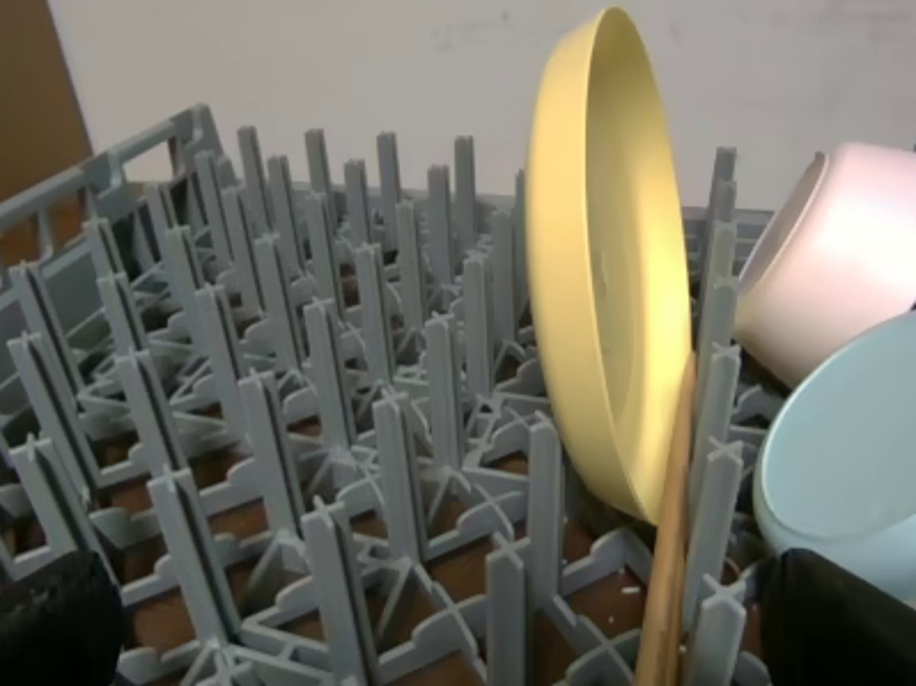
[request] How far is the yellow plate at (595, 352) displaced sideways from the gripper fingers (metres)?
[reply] right 0.046 m
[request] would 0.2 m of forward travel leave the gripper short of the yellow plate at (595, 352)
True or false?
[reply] false
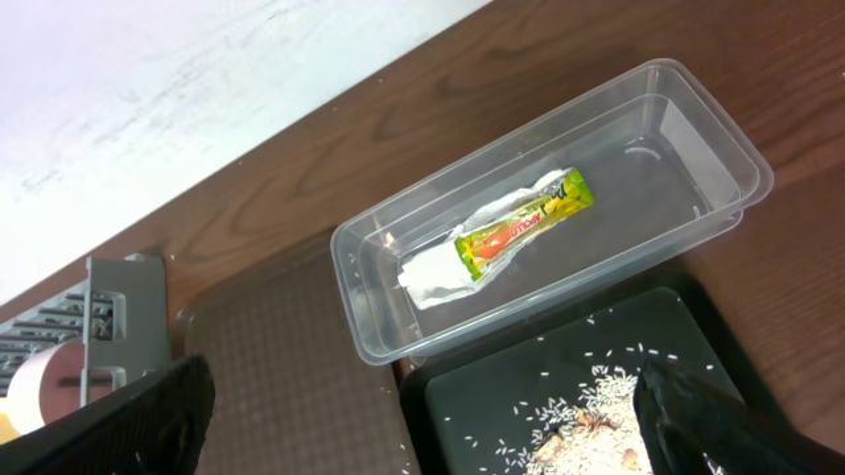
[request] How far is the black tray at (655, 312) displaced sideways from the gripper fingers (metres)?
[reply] right 0.202 m
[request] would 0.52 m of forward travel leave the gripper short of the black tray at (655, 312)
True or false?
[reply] false
